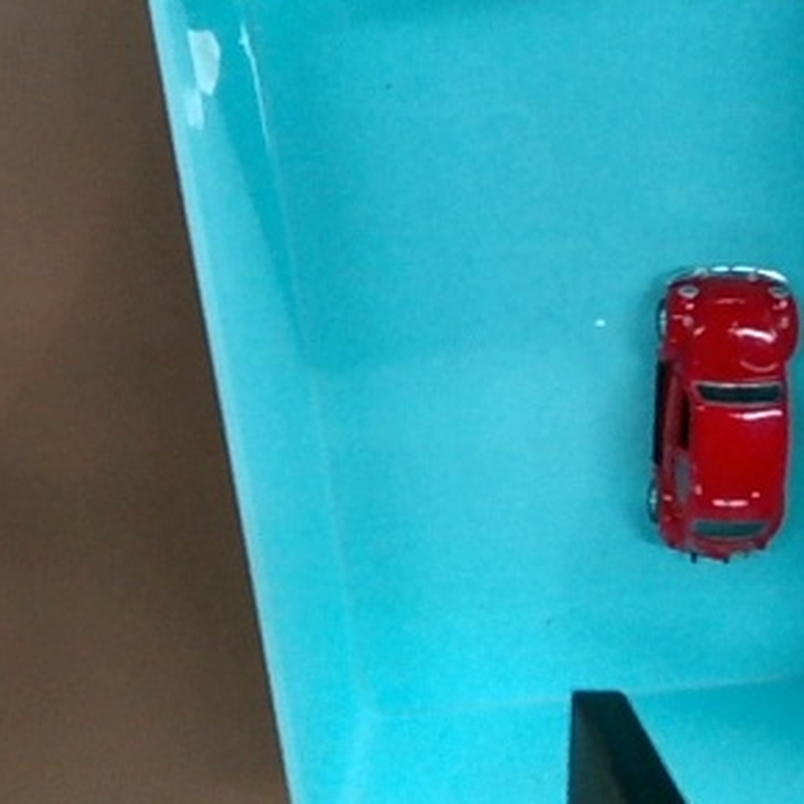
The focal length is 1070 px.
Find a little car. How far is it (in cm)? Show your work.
Position in the image: (730, 321)
Edge pixels: (714, 556), (731, 269)
Size in pixels = sqrt((731 - 714)^2 + (556 - 269)^2) = 288 px
Physical size: about 10.3 cm
Depth = focal length * physical size / size in pixels = 1070 * 10.3 / 288 = 38.3 cm
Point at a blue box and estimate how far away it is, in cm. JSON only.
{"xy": [504, 70], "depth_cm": 38.5}
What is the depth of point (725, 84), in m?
0.38
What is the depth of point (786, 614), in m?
0.41
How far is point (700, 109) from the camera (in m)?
0.38
